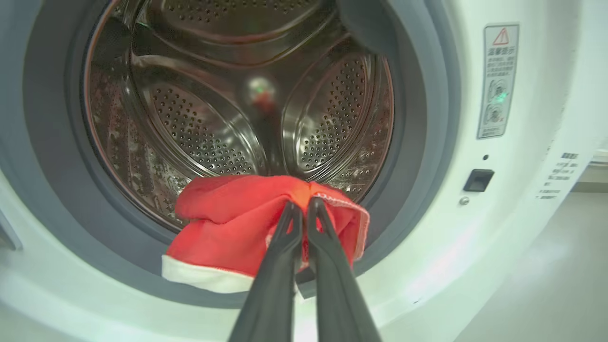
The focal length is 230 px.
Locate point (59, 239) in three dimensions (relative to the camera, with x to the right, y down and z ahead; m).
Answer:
(-0.197, 0.058, 0.173)

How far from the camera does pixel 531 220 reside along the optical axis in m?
0.21

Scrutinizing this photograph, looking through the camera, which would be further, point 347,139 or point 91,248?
point 347,139

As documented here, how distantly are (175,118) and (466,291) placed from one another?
1.864ft

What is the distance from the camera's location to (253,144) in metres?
0.56

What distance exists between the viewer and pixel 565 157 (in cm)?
17.9

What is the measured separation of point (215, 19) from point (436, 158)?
0.42m

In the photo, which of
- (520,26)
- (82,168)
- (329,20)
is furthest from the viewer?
(329,20)

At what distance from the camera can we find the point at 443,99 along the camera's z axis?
0.16 m

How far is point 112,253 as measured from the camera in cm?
19.3

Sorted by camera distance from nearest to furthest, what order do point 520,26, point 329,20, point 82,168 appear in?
point 520,26 < point 82,168 < point 329,20

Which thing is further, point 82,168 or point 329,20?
point 329,20

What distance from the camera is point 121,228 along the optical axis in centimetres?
21.6

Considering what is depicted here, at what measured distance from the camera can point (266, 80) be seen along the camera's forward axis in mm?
492

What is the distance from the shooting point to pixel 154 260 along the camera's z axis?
0.23 m

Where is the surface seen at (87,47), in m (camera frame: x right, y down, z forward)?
(-0.168, -0.092, 0.167)

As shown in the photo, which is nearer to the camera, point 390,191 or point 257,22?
point 390,191

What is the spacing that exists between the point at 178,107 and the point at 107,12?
33.5cm

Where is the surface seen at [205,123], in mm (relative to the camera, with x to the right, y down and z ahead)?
(-223, -95, 513)

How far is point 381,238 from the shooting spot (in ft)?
0.73

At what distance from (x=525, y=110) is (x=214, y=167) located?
1.786 ft

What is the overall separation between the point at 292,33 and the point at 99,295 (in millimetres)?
463
